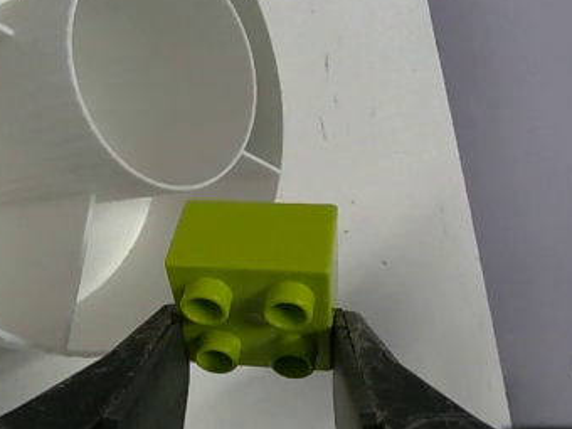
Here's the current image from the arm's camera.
In reality, the lime-green studded plastic brick is 31 millimetres wide.
Seen from the camera, of the round white plastic divided dish and the lime-green studded plastic brick the further one is the round white plastic divided dish.
